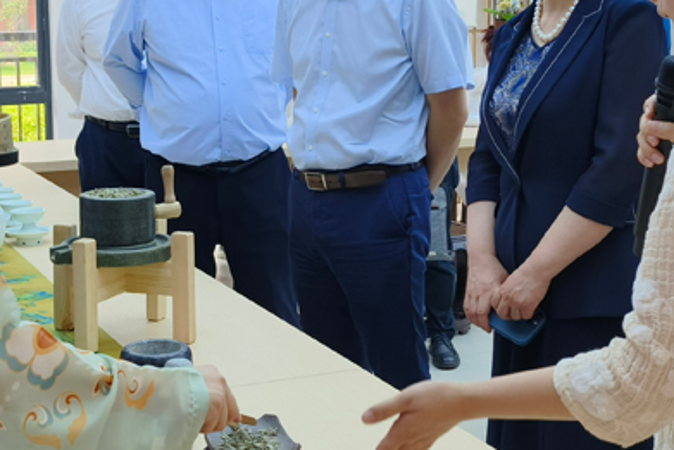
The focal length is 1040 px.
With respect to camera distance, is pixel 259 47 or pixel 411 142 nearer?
pixel 411 142

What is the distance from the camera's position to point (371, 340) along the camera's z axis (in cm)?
283

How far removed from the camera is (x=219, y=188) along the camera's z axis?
135 inches

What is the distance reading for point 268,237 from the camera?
3371 millimetres

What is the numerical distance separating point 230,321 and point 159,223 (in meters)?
0.24

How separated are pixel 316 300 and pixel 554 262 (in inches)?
38.7

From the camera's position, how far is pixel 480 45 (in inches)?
302

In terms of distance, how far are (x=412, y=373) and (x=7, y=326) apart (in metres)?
2.02

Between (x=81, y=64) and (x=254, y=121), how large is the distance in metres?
1.23

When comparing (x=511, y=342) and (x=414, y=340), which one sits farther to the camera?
(x=414, y=340)

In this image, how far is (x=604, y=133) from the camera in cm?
207

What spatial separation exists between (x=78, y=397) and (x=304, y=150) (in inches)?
77.5

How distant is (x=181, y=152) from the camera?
11.1 feet

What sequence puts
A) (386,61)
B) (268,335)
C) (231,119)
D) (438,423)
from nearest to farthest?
(438,423), (268,335), (386,61), (231,119)

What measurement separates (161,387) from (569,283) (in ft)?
4.19

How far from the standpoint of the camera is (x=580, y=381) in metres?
1.14

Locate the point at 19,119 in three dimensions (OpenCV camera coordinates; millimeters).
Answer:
(-1973, -650, 6355)

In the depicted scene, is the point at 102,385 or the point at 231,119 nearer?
the point at 102,385

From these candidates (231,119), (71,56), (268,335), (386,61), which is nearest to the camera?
(268,335)

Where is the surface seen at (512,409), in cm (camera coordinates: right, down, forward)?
(19, 20, 117)

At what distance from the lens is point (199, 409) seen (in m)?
1.02

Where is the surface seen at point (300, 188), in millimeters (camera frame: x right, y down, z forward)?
(-102, -101, 2906)

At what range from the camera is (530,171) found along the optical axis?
2.19 meters
